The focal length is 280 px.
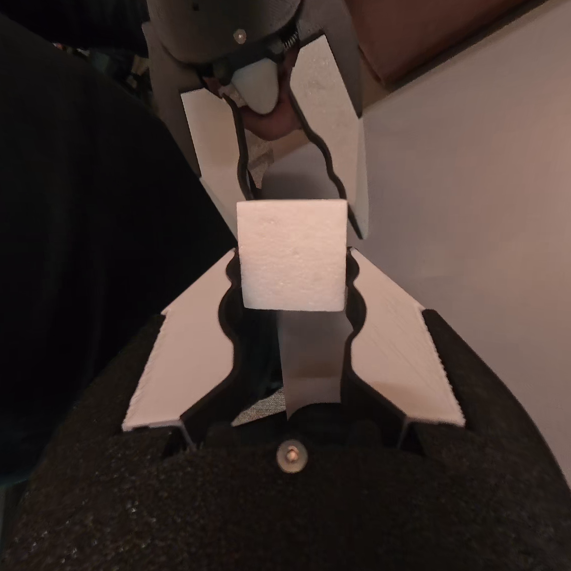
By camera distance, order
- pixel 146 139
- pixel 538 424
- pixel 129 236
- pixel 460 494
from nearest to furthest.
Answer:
pixel 460 494
pixel 538 424
pixel 129 236
pixel 146 139

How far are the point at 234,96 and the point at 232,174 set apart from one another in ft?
0.238

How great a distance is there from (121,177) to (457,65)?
1.056 ft

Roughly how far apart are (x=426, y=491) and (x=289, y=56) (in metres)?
0.189

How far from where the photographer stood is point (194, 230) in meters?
0.302

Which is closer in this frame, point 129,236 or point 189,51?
point 189,51

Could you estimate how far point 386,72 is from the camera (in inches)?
11.46

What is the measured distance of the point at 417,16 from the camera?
23.9cm

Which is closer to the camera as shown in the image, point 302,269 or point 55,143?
point 302,269

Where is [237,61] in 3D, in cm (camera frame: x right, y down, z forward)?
(-2.4, -11.5, 13.9)

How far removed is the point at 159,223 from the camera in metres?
0.272

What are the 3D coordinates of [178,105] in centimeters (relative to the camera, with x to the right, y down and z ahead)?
(-5.5, -9.4, 14.2)

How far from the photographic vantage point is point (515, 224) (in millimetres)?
209

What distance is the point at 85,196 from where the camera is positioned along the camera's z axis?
0.224m

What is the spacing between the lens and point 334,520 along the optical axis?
1.76 inches

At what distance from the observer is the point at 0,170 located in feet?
0.608

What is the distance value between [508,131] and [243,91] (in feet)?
0.704

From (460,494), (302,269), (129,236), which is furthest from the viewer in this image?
(129,236)

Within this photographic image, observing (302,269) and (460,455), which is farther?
(302,269)

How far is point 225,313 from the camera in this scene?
9.6 centimetres

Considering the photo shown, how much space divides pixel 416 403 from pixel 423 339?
0.023 metres

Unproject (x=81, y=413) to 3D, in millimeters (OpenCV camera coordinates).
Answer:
(-46, 28, 65)

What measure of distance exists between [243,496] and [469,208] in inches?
10.40
